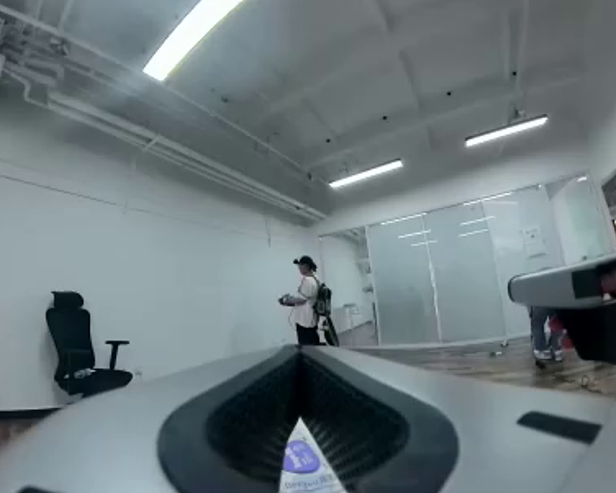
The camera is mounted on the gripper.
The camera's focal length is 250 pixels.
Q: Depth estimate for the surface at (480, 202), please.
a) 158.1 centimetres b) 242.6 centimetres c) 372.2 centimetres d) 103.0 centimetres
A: c
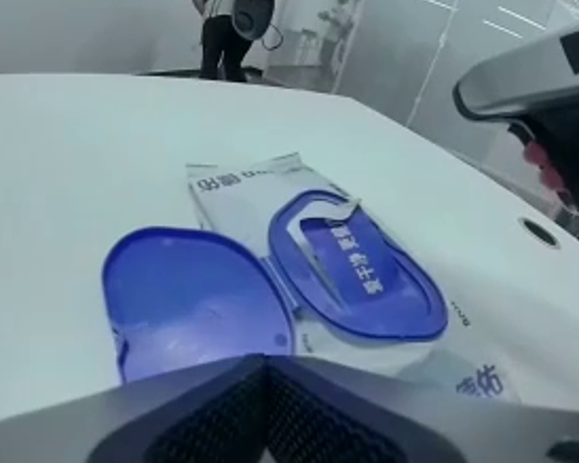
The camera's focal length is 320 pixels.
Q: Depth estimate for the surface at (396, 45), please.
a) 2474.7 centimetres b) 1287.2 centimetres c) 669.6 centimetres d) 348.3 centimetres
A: d
